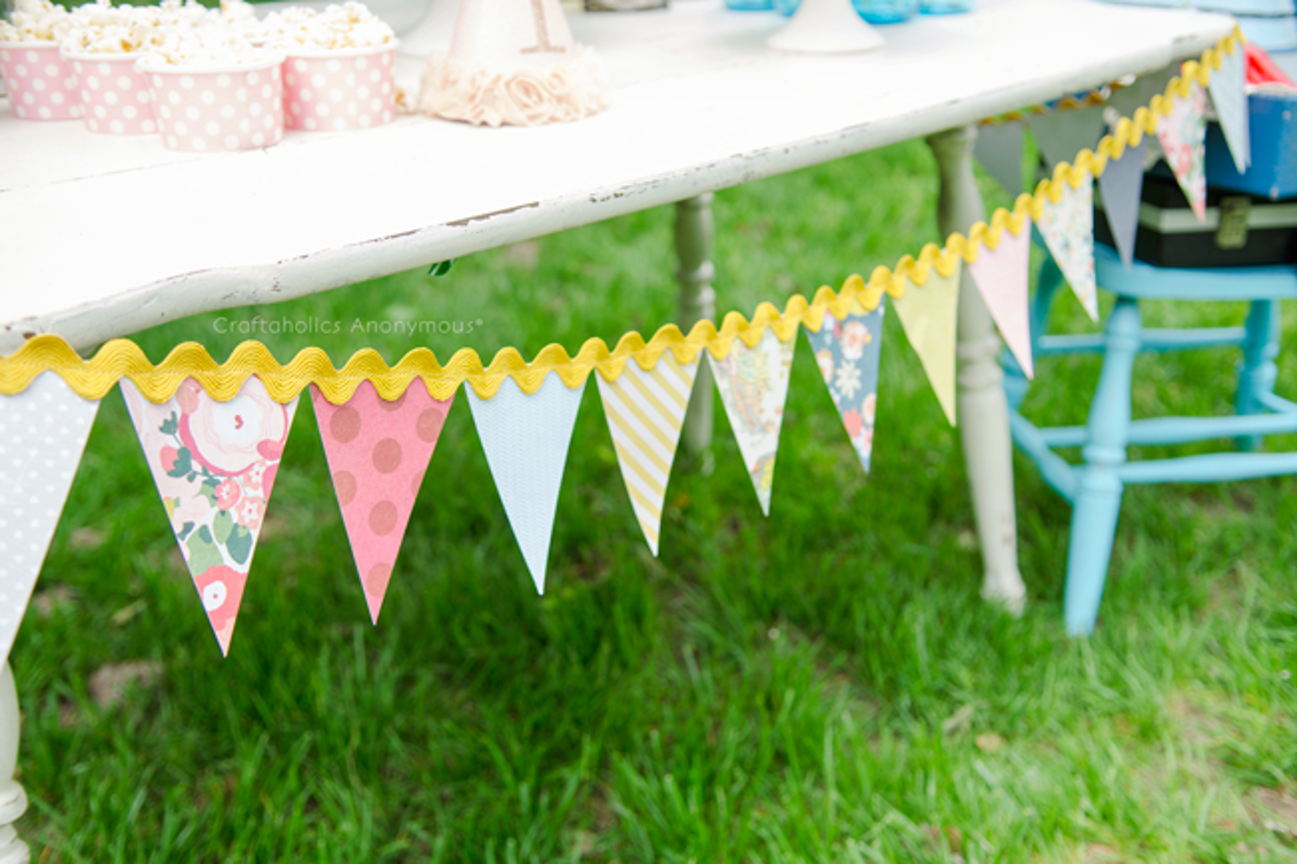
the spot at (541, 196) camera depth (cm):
124.9
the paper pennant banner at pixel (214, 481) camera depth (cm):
114.8
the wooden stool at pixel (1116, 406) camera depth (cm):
185.2
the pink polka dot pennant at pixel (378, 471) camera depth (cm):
121.6
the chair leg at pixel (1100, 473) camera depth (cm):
187.1
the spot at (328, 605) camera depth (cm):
197.5
